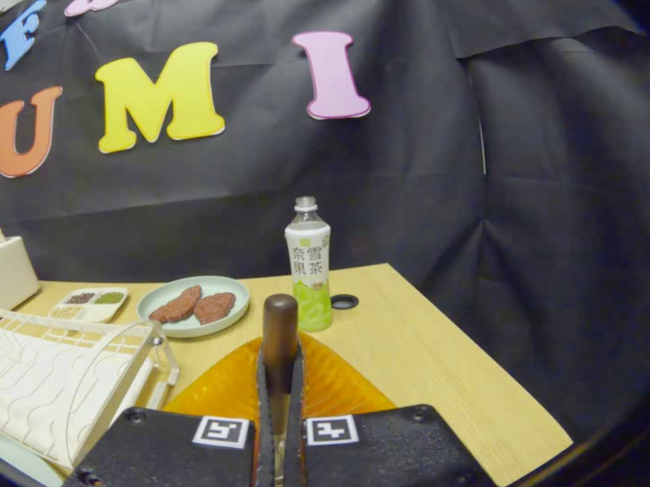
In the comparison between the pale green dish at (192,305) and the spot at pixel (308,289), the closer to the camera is the spot at pixel (308,289).
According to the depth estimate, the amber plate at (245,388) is 9.1 centimetres from the camera.
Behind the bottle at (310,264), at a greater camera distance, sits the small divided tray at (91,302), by 6.1 centimetres.
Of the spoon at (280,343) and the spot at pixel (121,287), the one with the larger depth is the spot at pixel (121,287).
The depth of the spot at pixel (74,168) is 52.6 centimetres.
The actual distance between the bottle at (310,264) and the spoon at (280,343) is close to 26.3 centimetres.
